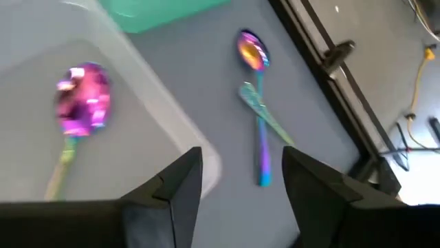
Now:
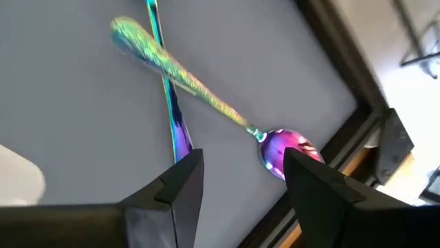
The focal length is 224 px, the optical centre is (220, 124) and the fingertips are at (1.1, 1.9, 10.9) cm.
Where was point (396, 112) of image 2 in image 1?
[385, 160]
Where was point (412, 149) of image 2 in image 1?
[399, 190]
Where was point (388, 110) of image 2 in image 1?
[380, 158]
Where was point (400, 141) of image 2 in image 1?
[391, 181]
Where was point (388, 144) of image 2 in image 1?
[384, 182]
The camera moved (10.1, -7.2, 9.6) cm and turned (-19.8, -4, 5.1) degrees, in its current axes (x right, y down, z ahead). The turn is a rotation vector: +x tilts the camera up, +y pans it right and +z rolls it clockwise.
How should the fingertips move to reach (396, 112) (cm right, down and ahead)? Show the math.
In image 1: (385, 160)
Lens distortion: small
Corrected for the turn = (385, 160) rotated by (19.8, 4, -5.1) degrees = (413, 65)
Disparity in y = 65 − 112 = -47 px
Pixels from centre = 65 − 124 = -59 px
Depth = (focal length × move down − pixels from centre × move ahead) / disparity = (224 × (-7.2) − (-59) × 9.6) / (-47) = (-1612.8 − (-566.4)) / (-47) = -1046.4 / (-47) = 22.3 cm
Right of the camera ≈ 17.8 cm
Down from the camera ≈ -1.2 cm
From the fingertips = (right, down, depth) − fingertips = (17.8, -1.2, 22.3) − (1.1, 1.9, 10.9) = (16.7, -3.1, 11.4) cm
Between the fingers? no
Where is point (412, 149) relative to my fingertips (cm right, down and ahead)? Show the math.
In image 1: (399, 190)
Lens distortion: small
Corrected for the turn = (399, 190) rotated by (19.8, 4, -5.1) degrees = (422, 95)
Disparity in y = 95 − 149 = -54 px
Pixels from centre = 95 − 124 = -29 px
Depth = (focal length × move down − pixels from centre × move ahead) / disparity = (224 × (-7.2) − (-29) × 9.6) / (-54) = (-1612.8 − (-278.4)) / (-54) = -1334.4 / (-54) = 24.7 cm
Right of the camera ≈ 21.5 cm
Down from the camera ≈ 2.8 cm
From the fingertips = (right, down, depth) − fingertips = (21.5, 2.8, 24.7) − (1.1, 1.9, 10.9) = (20.4, 0.9, 13.8) cm
Between the fingers? no
